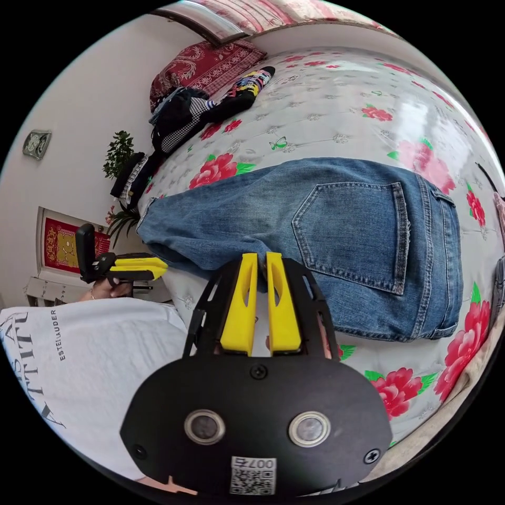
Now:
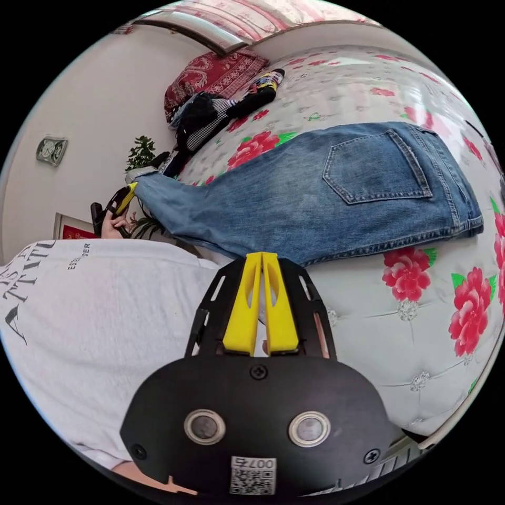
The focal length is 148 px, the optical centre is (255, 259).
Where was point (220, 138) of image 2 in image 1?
[192, 144]
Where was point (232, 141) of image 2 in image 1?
[200, 154]
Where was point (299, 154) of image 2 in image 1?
[251, 202]
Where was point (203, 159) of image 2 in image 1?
[174, 168]
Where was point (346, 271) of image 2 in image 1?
hidden
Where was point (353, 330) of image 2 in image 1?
hidden
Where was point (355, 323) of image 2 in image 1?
hidden
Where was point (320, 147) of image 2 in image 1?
[276, 196]
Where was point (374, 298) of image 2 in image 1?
hidden
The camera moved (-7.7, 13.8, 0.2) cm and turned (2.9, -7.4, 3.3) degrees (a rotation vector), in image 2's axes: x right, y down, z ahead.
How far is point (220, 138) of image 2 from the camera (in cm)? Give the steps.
Same point in image 1: (192, 144)
Lens distortion: too large to triangulate
Estimated depth: about 65.8 cm
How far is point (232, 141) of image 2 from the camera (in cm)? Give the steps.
Same point in image 1: (200, 154)
Lens distortion: too large to triangulate
Estimated depth: about 54.8 cm
